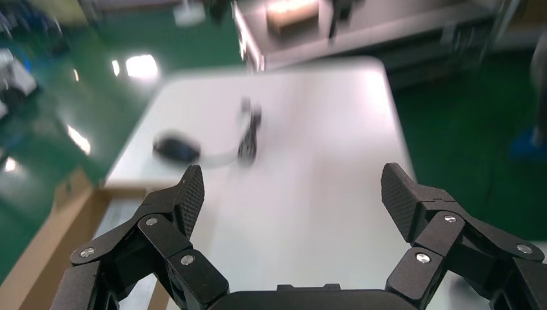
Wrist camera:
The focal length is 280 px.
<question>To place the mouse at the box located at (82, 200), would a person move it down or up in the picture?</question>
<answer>down</answer>
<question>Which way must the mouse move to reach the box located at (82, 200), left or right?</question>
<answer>left</answer>
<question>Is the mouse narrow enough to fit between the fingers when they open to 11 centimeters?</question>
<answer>yes</answer>
